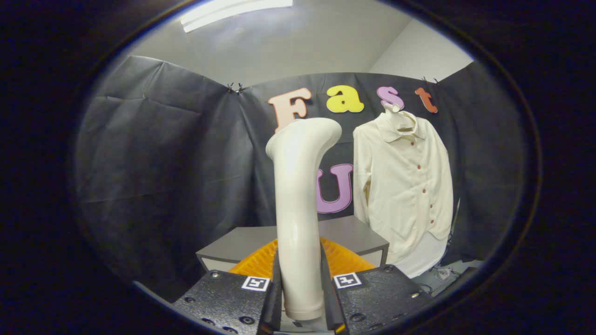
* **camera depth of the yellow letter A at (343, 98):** 83 centimetres.
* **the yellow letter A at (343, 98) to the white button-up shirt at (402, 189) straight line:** 73 centimetres.
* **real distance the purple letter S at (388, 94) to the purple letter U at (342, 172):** 75 centimetres.
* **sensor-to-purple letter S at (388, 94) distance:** 81 centimetres.
